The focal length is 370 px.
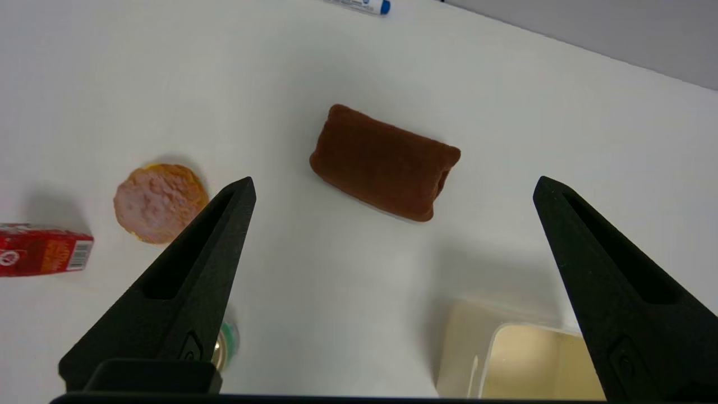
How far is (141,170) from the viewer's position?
1.037 ft

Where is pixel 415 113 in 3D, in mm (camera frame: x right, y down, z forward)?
(54, -93, 372)

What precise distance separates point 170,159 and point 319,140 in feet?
0.544

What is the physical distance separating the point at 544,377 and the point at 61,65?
1.882 ft

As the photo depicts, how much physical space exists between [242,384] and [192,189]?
18.6 centimetres

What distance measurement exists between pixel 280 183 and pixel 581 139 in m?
0.306

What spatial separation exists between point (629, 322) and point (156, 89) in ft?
1.412

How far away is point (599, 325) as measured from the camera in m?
0.083

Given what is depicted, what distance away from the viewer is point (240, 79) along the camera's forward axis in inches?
14.85

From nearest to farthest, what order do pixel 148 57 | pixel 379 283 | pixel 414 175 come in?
1. pixel 414 175
2. pixel 379 283
3. pixel 148 57

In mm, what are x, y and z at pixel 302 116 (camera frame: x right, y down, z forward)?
(-61, -90, 372)

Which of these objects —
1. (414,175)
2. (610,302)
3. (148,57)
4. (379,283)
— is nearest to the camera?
(610,302)

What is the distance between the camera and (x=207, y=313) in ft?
0.276

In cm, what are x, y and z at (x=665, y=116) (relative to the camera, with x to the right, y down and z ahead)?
(30.9, -8.9, 36.7)

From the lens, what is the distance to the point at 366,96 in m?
0.374

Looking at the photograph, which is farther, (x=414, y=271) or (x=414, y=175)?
(x=414, y=271)

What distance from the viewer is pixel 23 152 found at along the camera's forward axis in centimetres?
37.1

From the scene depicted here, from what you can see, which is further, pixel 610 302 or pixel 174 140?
pixel 174 140

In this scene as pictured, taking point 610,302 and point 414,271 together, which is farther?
point 414,271

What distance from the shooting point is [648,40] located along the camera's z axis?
336 millimetres

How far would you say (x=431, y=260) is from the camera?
0.352 meters

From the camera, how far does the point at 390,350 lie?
1.117ft

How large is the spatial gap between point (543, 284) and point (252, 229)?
0.287m
